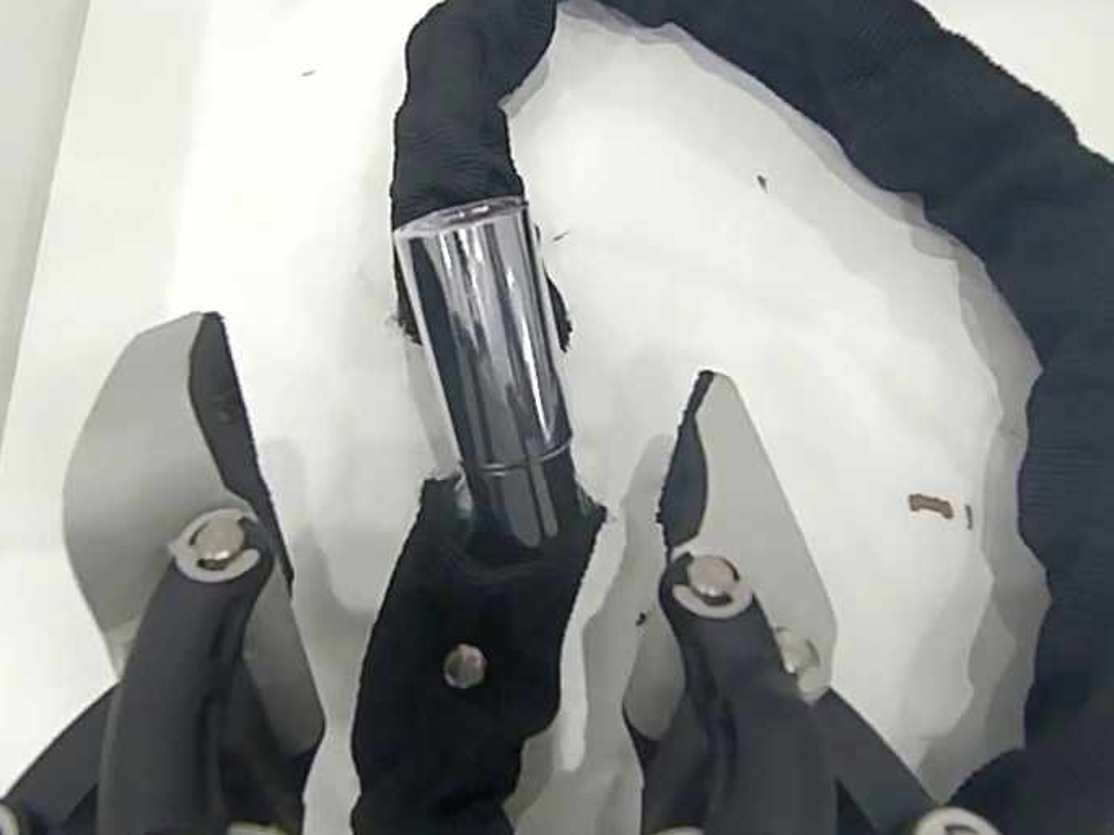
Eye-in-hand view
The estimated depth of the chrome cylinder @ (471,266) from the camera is 11 cm.
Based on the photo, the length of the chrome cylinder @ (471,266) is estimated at 5 cm.
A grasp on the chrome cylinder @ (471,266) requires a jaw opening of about 2 cm.
